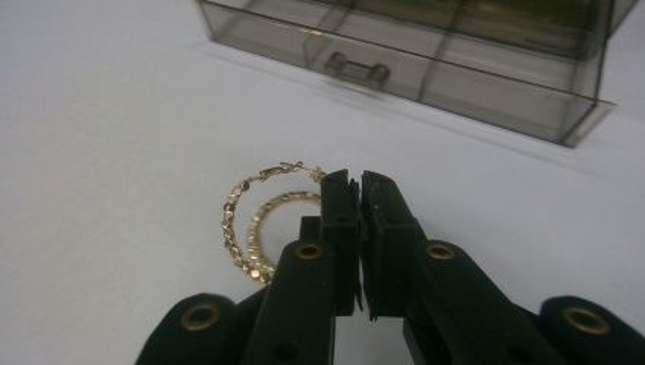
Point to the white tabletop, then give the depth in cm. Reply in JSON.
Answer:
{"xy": [114, 114], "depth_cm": 19.6}

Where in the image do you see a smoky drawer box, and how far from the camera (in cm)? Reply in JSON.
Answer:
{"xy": [455, 69], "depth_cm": 15.8}

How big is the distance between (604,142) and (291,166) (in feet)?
0.518

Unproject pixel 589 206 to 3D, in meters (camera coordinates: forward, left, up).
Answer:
(0.147, -0.120, -0.011)

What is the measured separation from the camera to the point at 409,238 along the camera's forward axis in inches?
2.94

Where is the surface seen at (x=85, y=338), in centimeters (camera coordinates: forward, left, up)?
(12.9, 9.3, -6.2)

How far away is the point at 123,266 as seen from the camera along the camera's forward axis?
145 millimetres

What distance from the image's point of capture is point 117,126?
19.1 centimetres

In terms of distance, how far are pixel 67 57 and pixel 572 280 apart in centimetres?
32.2

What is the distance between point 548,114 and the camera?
153 millimetres

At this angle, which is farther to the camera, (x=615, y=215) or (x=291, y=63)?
(x=291, y=63)

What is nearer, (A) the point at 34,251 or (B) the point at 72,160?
(A) the point at 34,251

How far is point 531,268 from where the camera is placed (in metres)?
0.133

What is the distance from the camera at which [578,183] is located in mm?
153

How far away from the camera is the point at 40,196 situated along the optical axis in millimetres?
167

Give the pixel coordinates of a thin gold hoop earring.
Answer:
(254, 234)

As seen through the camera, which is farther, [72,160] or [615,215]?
[72,160]

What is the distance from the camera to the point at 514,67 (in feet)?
0.640

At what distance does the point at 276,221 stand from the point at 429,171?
78 millimetres

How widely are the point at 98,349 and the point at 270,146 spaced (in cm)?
11.3
